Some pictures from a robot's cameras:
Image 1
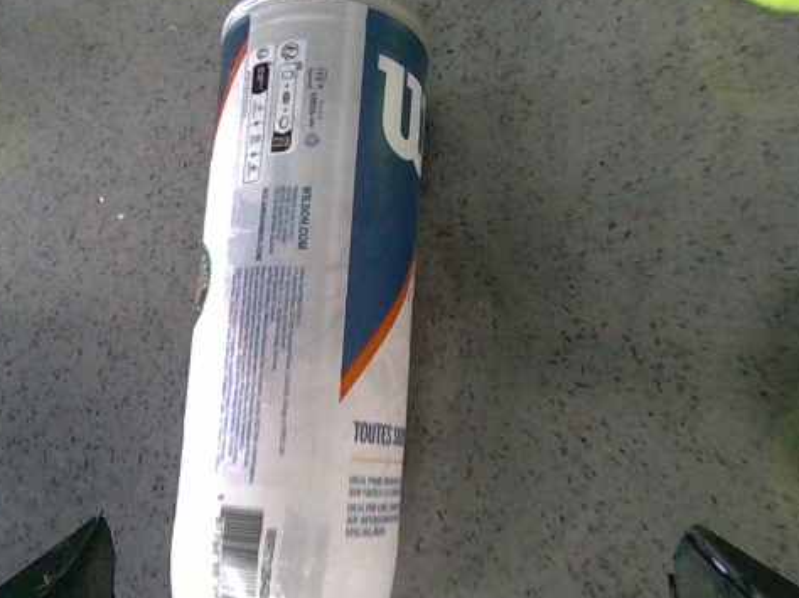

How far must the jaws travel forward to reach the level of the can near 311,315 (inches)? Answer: 4.2 inches
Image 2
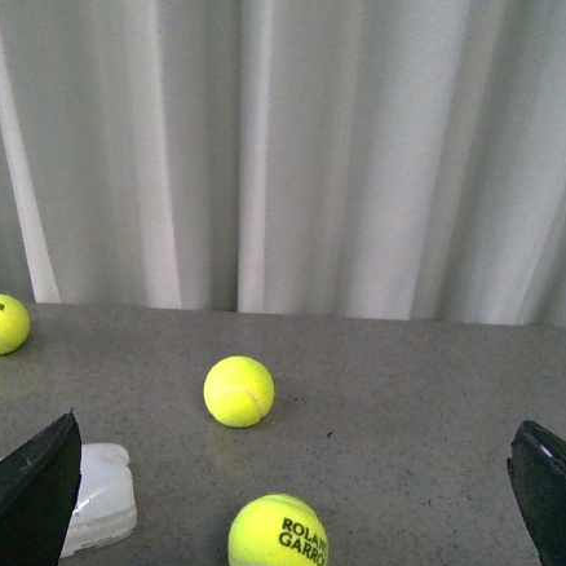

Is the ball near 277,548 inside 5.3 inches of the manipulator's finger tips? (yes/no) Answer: no
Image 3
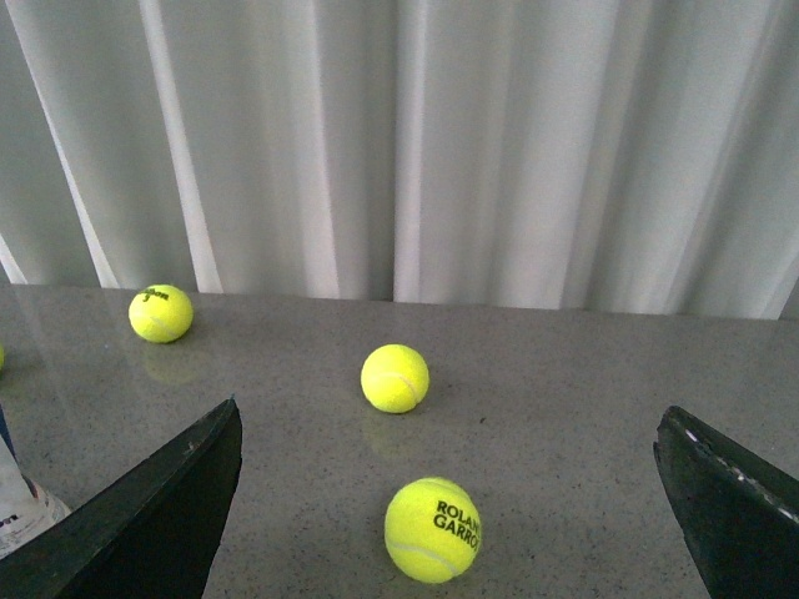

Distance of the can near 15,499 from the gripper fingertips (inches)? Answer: 13.5 inches
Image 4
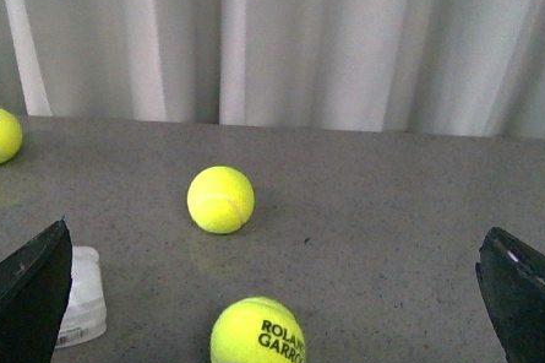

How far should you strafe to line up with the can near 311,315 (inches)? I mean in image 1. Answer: 0.5 inches to the left
